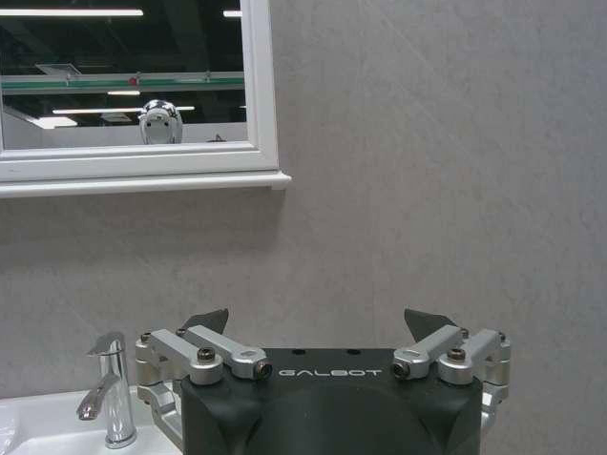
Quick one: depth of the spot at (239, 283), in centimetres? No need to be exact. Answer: Roughly 73 centimetres.
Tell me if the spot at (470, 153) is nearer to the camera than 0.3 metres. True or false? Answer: False.
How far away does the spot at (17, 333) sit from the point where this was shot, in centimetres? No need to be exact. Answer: I'd estimate 68 centimetres.
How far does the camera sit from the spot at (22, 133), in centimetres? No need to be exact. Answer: 60 centimetres from the camera.
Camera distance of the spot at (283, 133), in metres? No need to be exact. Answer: Around 0.73 metres.
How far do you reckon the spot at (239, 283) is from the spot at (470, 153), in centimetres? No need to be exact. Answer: Close to 54 centimetres.
